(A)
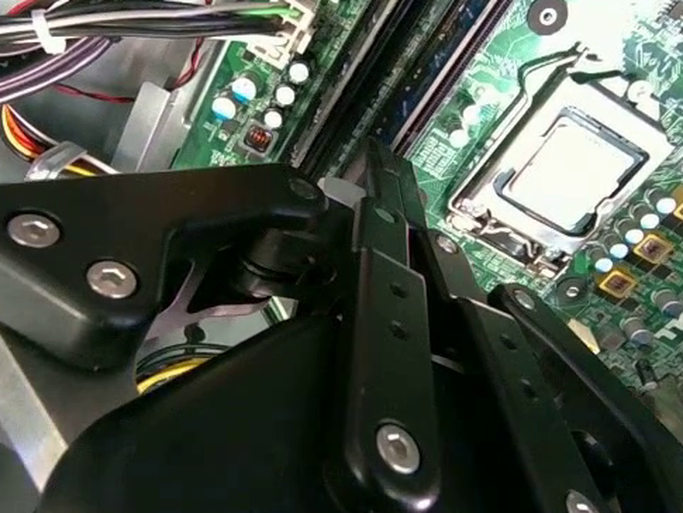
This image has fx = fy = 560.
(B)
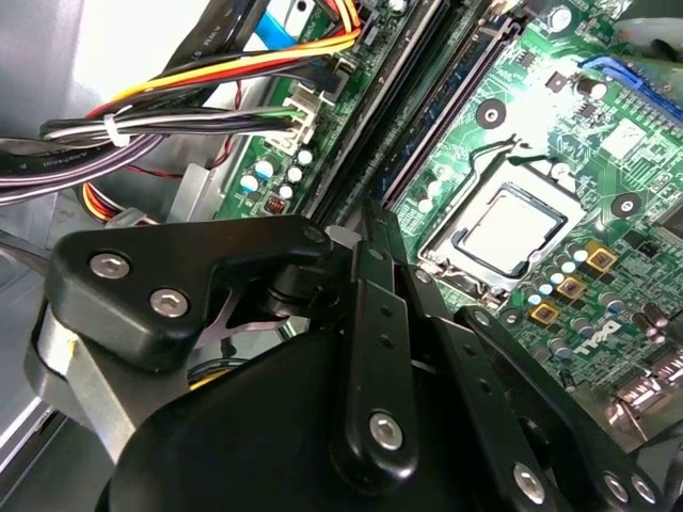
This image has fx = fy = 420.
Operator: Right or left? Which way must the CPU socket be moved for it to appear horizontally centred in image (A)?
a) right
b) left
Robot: b
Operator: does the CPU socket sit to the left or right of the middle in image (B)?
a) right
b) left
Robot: a
